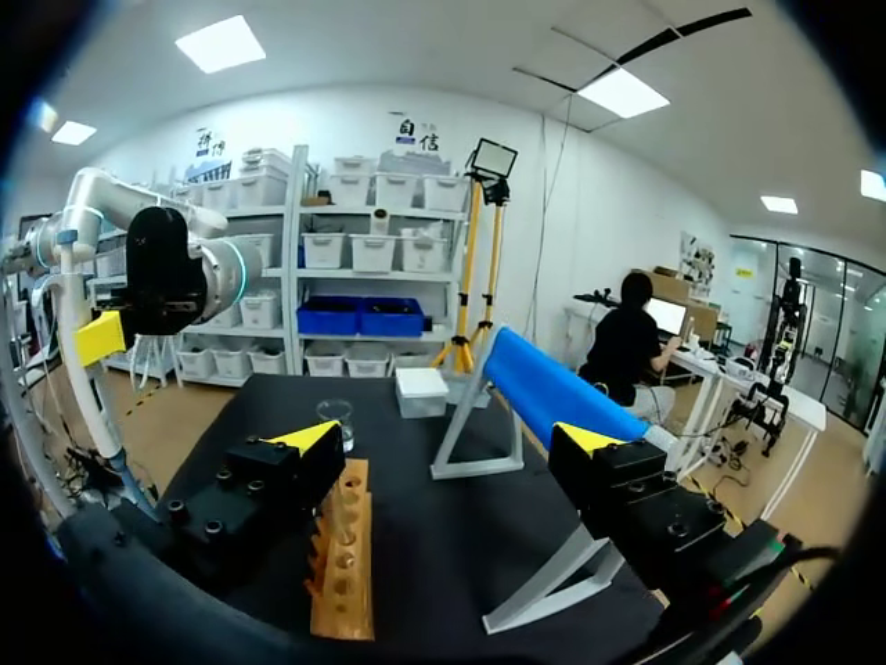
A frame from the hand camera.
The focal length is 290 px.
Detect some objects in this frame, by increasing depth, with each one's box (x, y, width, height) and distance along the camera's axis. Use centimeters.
white storage bin: [395, 369, 54, 49], 61.4 cm
white storage bin: [231, 175, 56, 34], 149.9 cm
white storage bin: [235, 234, 38, 33], 161.7 cm
computer monitor: [647, 298, 40, 39], 162.8 cm
white storage bin: [239, 291, 42, 39], 169.0 cm
white storage bin: [335, 157, 40, 19], 169.6 cm
white storage bin: [350, 234, 47, 39], 172.0 cm
white storage bin: [329, 175, 42, 31], 172.2 cm
white storage bin: [303, 233, 42, 36], 173.3 cm
white storage bin: [212, 349, 39, 31], 173.9 cm
white storage bin: [375, 173, 44, 36], 174.9 cm
blue plastic bin: [296, 296, 67, 39], 176.2 cm
white storage bin: [424, 176, 45, 36], 177.8 cm
white storage bin: [248, 351, 37, 23], 179.2 cm
blue plastic bin: [360, 298, 64, 39], 182.2 cm
white storage bin: [401, 237, 46, 36], 183.9 cm
white storage bin: [305, 341, 40, 36], 192.3 cm
white storage bin: [345, 342, 45, 36], 207.7 cm

